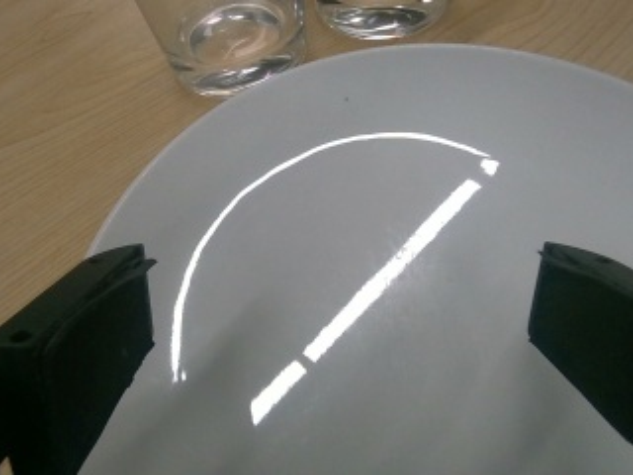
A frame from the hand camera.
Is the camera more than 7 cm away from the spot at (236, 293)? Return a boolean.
true

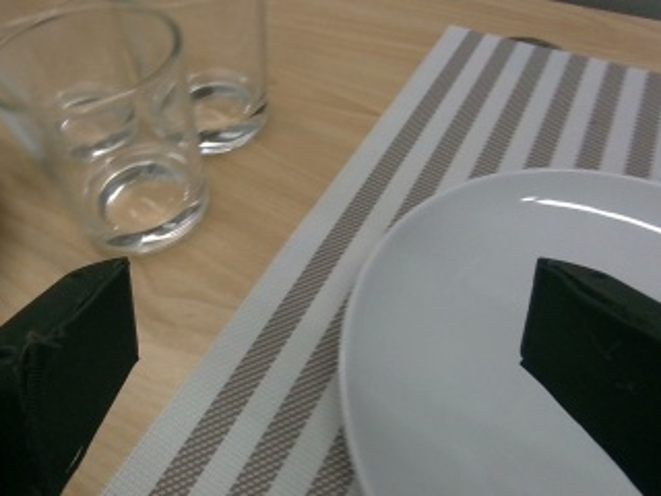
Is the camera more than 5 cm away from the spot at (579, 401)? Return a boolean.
true

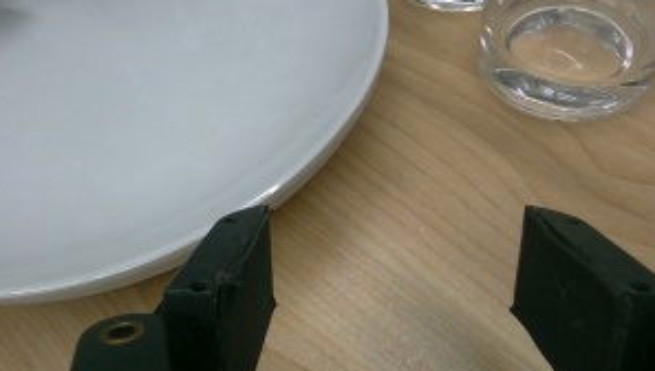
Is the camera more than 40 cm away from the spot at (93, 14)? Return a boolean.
false

